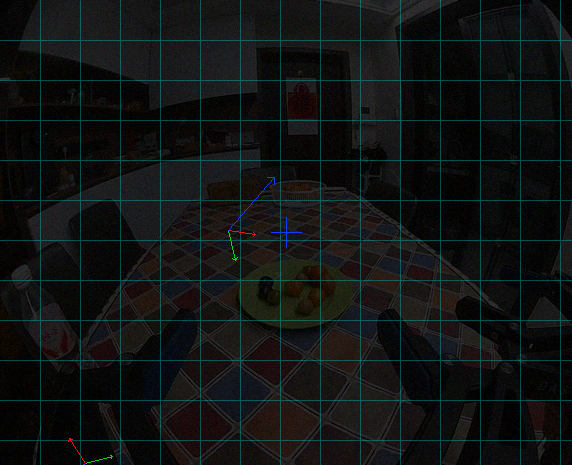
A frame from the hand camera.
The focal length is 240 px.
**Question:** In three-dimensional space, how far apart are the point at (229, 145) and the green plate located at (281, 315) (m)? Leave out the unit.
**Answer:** 2.0

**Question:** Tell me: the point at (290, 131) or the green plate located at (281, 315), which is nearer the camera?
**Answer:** green plate located at (281, 315)

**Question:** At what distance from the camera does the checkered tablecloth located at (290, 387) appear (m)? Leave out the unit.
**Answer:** 0.3

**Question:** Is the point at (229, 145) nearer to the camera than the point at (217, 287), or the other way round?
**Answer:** point at (217, 287)

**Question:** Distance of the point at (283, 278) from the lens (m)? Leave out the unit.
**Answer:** 0.5

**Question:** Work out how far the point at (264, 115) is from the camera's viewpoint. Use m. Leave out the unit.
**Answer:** 2.2

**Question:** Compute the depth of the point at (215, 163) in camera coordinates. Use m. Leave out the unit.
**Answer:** 2.0

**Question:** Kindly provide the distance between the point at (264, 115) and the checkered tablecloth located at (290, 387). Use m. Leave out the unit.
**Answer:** 2.4

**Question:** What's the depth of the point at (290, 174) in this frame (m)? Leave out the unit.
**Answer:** 1.5

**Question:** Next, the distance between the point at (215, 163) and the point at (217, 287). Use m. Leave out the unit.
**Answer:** 1.8

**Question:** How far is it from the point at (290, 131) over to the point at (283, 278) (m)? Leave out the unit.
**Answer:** 2.3

